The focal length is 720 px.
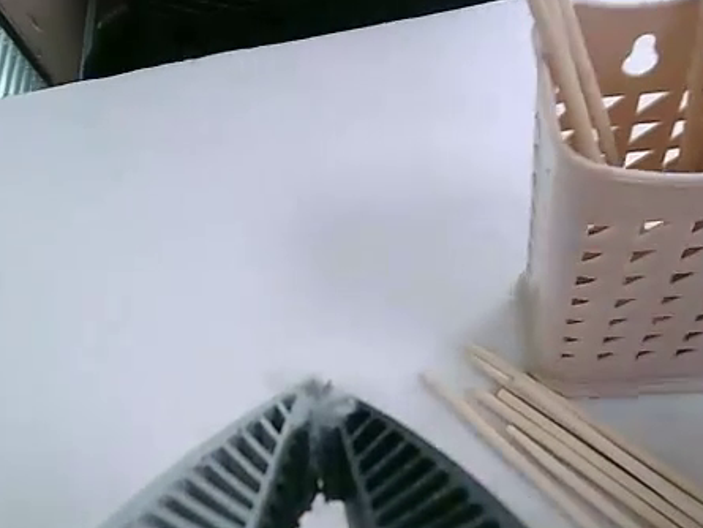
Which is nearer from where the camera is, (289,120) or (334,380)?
(334,380)

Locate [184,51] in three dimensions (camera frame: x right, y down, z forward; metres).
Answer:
(-0.164, -0.208, 0.703)

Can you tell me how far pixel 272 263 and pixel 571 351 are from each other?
146mm

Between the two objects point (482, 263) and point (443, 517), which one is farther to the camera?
point (482, 263)

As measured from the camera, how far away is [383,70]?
1.318ft

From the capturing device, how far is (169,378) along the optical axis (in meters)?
0.328

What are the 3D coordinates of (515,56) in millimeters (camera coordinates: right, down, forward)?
(90, -114, 395)

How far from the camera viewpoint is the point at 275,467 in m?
0.104

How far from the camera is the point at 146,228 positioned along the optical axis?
1.211ft

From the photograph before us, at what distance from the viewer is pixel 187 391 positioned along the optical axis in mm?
325

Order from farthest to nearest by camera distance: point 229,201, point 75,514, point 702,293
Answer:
1. point 229,201
2. point 75,514
3. point 702,293

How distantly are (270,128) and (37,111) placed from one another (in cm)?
14.2

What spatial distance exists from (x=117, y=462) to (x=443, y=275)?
0.168 meters

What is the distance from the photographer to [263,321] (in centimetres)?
33.7

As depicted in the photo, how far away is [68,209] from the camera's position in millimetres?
380

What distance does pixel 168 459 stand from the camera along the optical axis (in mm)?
310

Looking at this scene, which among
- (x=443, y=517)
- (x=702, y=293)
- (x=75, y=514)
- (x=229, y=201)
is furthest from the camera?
(x=229, y=201)

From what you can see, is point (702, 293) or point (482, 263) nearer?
point (702, 293)

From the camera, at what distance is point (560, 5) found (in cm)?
21.3

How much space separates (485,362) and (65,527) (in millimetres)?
191

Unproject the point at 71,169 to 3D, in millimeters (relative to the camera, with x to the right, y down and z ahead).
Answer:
(-153, -51, 392)

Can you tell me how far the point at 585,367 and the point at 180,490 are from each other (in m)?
0.233

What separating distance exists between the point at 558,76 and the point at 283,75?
0.731 feet
